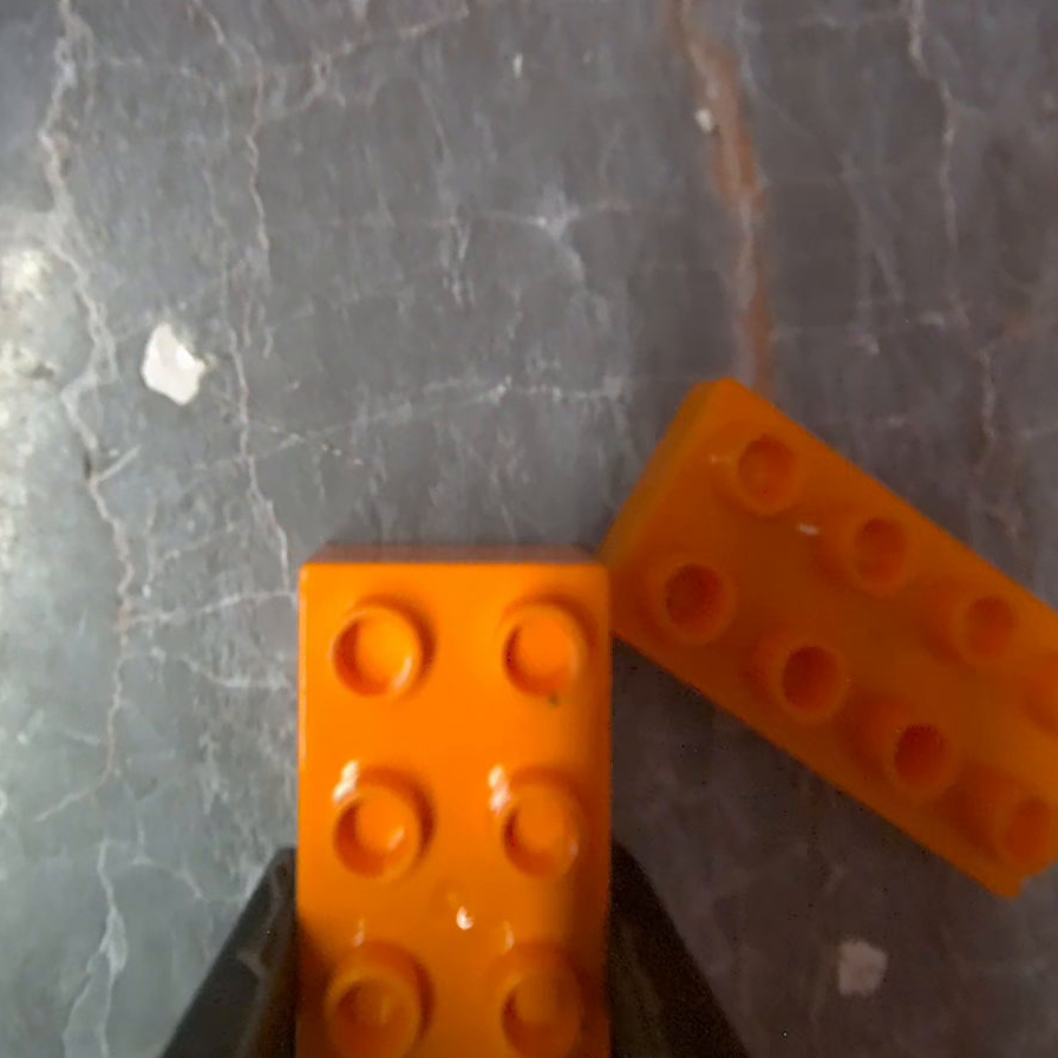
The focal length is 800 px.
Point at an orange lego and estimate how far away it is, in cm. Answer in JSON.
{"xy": [790, 588], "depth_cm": 9.5}
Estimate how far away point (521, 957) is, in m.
0.075
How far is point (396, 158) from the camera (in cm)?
10.0
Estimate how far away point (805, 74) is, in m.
0.106
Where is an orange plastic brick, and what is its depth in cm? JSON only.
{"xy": [451, 657], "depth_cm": 7.9}
